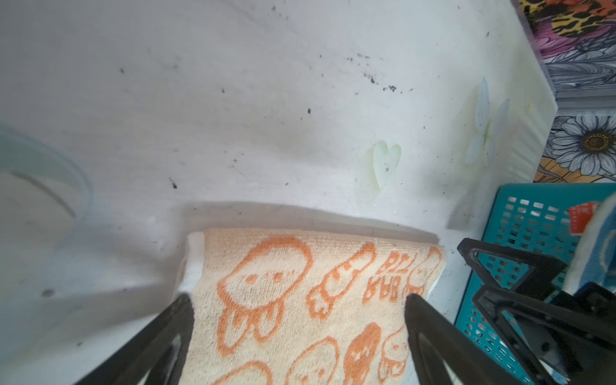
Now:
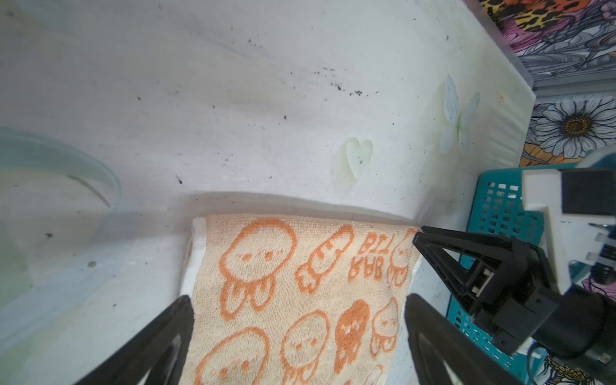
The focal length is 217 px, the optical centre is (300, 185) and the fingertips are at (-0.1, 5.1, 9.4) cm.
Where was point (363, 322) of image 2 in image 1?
[374, 347]
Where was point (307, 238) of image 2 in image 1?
[324, 258]
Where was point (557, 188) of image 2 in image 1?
out of view
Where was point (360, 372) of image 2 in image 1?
out of view
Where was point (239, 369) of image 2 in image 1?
out of view
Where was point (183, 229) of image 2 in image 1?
[175, 246]
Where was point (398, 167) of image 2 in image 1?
[424, 177]
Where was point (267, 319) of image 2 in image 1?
[271, 351]
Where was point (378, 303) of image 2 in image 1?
[391, 326]
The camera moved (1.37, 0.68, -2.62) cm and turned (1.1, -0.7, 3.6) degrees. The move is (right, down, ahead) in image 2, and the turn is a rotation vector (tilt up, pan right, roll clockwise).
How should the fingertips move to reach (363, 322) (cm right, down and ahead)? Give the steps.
Match in image 1: (374, 347)
Lens distortion: small
Without the rotation = (374, 347) rotated by (-1.1, 0.7, -3.6) degrees = (388, 349)
Disparity in y = 349 − 322 = 27 px
Pixels from centre = 349 − 185 = 164 px
Depth = (focal length × move down − pixels from centre × move ahead) / disparity = (217 × 0.68 − 164 × (-2.62)) / 27 = (147.56 − (-429.68)) / 27 = 577.24 / 27 = 21.4 cm
Right of the camera ≈ 6.3 cm
Down from the camera ≈ 12.7 cm
From the fingertips = (right, down, depth) − fingertips = (6.3, 12.7, 21.4) − (-0.1, 5.1, 9.4) = (6.4, 7.6, 12.0) cm
Would the fingertips close on that exact spot? no
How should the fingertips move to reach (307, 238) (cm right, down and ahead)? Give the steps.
Match in image 1: (324, 258)
Lens distortion: small
Without the rotation = (324, 258) rotated by (-1.1, 0.7, -3.6) degrees = (332, 261)
Disparity in x = 332 − 307 = 25 px
Pixels from centre = 332 − 300 = 32 px
Depth = (focal length × move right − pixels from centre × move ahead) / disparity = (217 × 1.37 − 32 × (-2.62)) / 25 = (297.29 − (-83.84)) / 25 = 381.13 / 25 = 15.2 cm
Right of the camera ≈ 0.5 cm
Down from the camera ≈ 3.4 cm
From the fingertips = (right, down, depth) − fingertips = (0.5, 3.4, 15.2) − (-0.1, 5.1, 9.4) = (0.6, -1.7, 5.8) cm
Would the fingertips close on that exact spot? no
